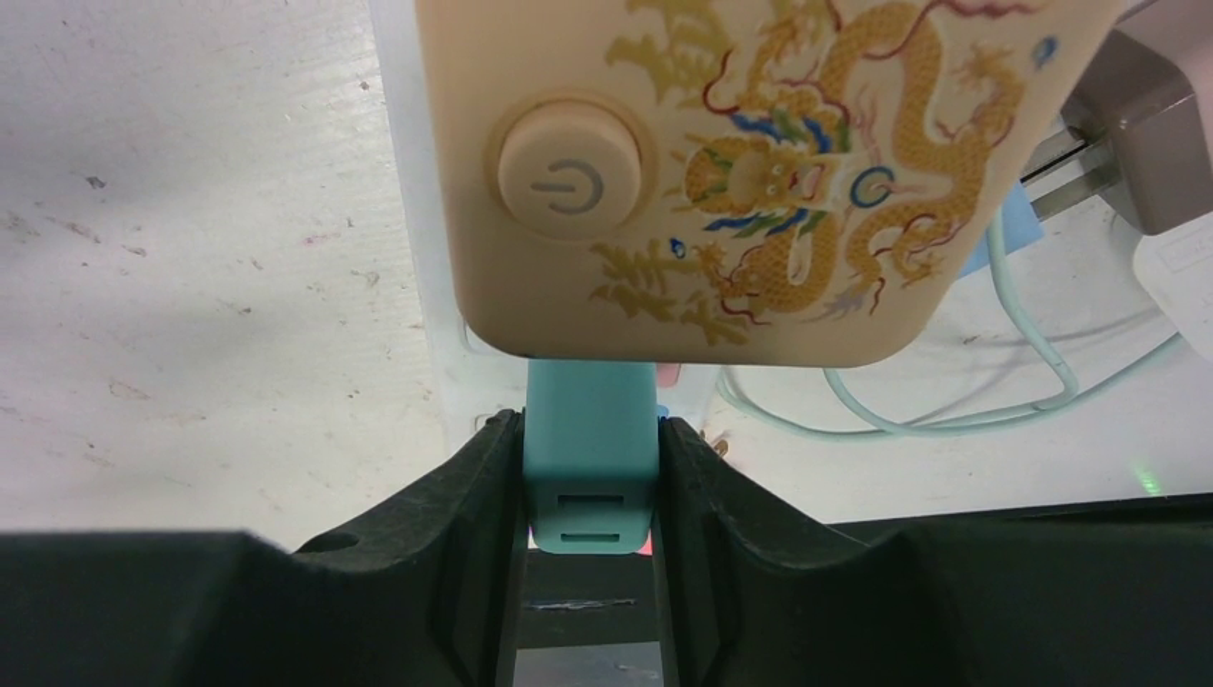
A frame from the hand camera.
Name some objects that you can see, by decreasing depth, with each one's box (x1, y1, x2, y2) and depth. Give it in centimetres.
blue plastic piece: [960, 183, 1044, 276]; 13.3 cm
blue plastic piece: [524, 359, 658, 554]; 12.1 cm
beige dragon-print device: [416, 0, 1123, 366]; 5.9 cm

